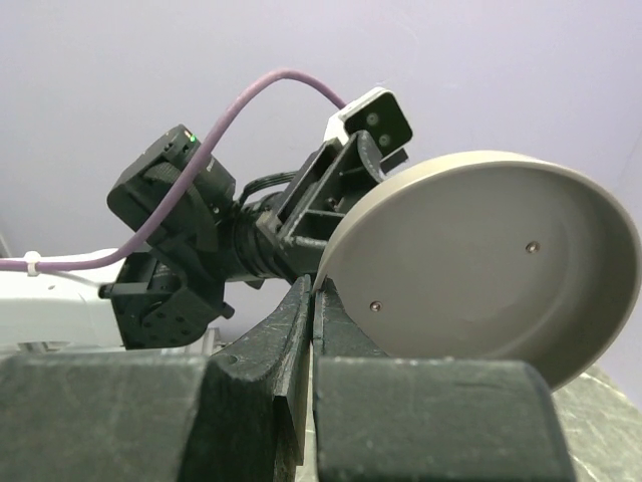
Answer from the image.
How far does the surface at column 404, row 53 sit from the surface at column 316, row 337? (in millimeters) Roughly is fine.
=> 542mm
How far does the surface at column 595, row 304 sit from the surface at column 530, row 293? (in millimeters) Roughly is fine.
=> 23mm
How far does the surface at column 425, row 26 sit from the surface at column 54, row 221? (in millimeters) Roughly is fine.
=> 635mm
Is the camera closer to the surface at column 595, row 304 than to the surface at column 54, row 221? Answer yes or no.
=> Yes
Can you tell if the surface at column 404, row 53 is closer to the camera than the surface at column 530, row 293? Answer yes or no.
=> No
